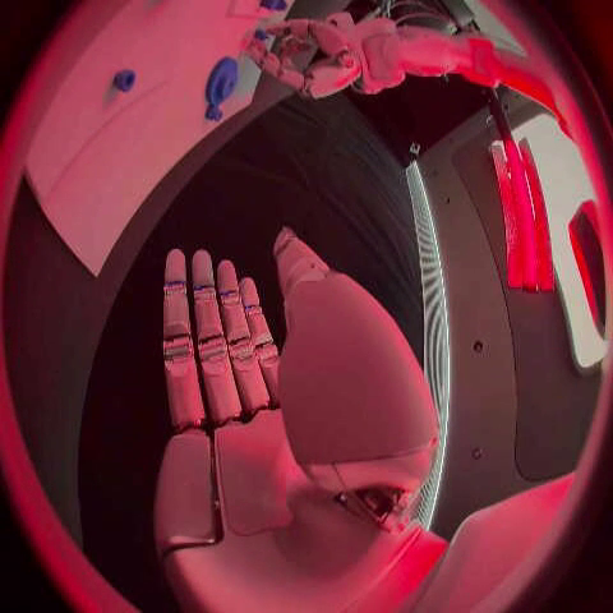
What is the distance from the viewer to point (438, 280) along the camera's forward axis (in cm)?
146.2

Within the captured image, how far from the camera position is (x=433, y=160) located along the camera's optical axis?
5.213ft

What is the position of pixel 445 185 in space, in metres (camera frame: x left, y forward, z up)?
(-1.698, 1.446, 1.148)

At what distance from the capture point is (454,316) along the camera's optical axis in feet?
4.194

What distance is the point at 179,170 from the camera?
0.186 metres

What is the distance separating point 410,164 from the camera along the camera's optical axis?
6.464 ft

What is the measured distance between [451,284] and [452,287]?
3.7cm

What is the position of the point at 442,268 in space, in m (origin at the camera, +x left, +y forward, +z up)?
(-1.489, 1.466, 0.314)

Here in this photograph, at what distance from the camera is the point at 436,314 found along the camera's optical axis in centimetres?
140.1

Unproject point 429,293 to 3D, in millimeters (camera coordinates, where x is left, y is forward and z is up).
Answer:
(-1304, 1488, 103)

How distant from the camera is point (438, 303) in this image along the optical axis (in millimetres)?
1415

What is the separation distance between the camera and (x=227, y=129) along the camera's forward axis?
0.826 ft

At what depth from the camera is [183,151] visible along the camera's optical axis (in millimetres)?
168
